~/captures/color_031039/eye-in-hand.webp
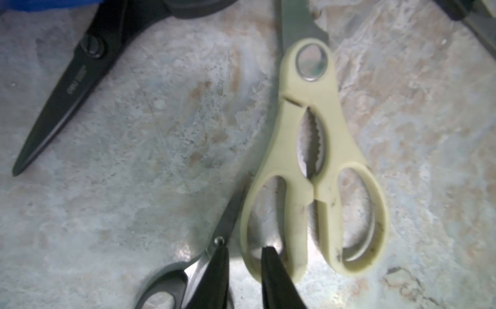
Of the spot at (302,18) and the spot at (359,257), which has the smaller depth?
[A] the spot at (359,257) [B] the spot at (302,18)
B
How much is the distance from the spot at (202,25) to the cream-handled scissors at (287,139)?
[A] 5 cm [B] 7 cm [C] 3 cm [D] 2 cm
B
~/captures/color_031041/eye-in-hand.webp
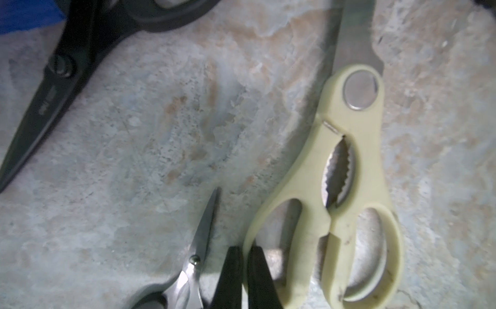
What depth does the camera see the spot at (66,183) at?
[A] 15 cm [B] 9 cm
B
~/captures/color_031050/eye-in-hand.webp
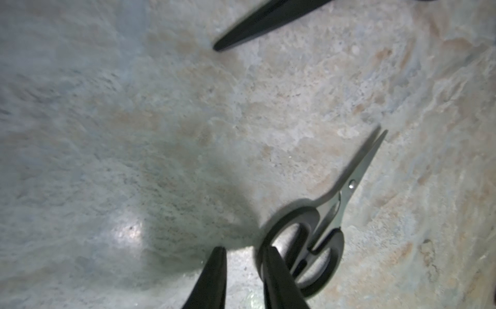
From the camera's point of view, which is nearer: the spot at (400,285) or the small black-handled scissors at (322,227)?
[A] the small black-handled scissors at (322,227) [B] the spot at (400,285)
A
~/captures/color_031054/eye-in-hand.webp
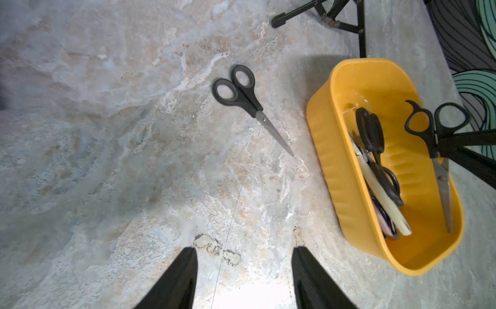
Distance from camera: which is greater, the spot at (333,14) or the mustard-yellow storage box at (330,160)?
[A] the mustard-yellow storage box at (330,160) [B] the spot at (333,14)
B
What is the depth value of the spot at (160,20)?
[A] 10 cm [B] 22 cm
B
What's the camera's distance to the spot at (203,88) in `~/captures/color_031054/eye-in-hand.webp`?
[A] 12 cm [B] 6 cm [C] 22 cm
C
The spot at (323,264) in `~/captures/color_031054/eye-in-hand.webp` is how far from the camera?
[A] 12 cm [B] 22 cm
B
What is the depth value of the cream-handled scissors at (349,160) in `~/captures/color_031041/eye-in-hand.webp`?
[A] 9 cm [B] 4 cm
A
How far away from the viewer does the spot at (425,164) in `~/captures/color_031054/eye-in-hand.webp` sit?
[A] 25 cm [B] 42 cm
A
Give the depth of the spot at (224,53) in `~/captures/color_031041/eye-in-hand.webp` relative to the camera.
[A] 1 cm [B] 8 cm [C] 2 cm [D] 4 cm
B
